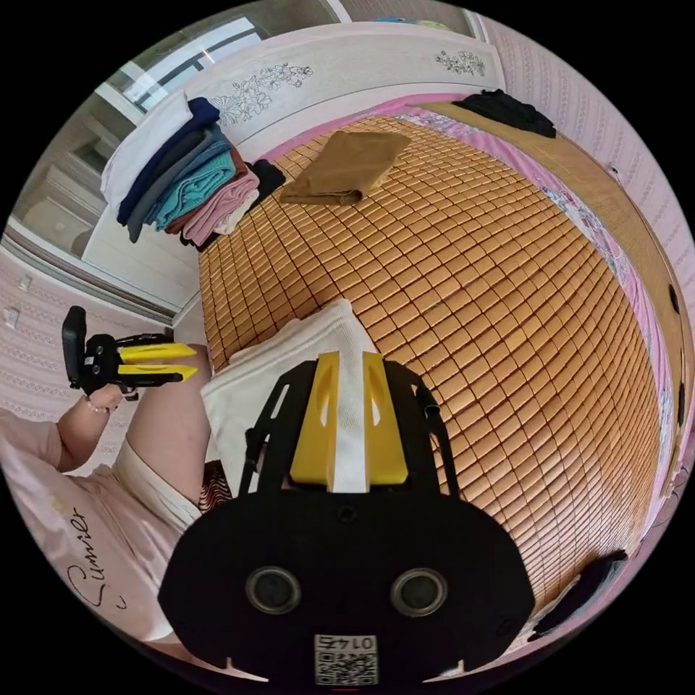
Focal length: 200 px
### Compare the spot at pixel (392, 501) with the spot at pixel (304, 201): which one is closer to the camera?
The spot at pixel (392, 501)

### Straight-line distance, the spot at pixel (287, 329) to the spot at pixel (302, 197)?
30.9 centimetres

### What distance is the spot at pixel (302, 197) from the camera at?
35.8 centimetres

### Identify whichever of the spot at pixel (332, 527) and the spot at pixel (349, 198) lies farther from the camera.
The spot at pixel (349, 198)

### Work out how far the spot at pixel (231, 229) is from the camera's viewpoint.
40.8 centimetres

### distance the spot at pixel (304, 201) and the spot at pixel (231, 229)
20.8 centimetres

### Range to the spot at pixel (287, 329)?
29.3 centimetres

